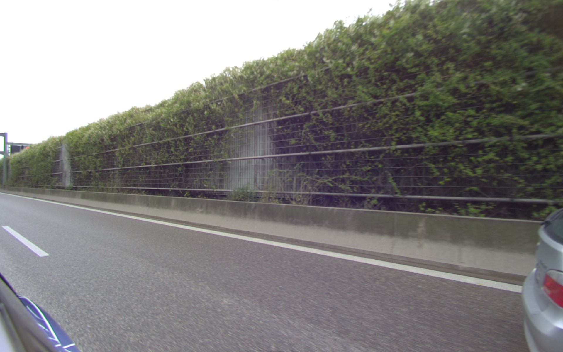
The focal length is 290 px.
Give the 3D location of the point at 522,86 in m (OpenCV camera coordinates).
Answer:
(3.83, -1.33, 4.56)

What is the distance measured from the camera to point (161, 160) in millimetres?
12651

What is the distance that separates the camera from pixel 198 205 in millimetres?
9536

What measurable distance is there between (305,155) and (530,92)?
14.9ft

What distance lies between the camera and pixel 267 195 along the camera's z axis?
794 centimetres

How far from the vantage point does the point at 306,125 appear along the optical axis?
7277 mm

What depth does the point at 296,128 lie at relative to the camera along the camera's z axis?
25.7 ft

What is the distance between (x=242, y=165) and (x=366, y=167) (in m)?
4.44

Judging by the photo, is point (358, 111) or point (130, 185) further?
point (130, 185)

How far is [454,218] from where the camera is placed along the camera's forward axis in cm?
198

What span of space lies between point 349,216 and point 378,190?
2.98 feet

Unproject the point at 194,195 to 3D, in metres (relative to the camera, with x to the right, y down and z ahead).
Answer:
(-3.21, 0.78, 11.37)

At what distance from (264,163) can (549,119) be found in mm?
6416

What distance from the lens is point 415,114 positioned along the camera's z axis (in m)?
5.87

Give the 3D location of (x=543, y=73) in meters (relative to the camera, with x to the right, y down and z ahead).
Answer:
(4.04, -1.49, 4.44)

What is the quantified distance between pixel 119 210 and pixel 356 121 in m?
11.5

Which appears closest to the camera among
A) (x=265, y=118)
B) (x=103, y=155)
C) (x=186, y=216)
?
(x=265, y=118)

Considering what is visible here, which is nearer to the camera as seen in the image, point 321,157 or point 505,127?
point 505,127

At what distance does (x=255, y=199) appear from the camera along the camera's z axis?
8814 mm

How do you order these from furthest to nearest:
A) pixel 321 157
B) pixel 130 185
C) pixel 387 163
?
pixel 130 185 > pixel 321 157 > pixel 387 163

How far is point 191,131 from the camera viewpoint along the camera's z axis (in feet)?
36.5

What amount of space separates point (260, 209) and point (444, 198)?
421 cm
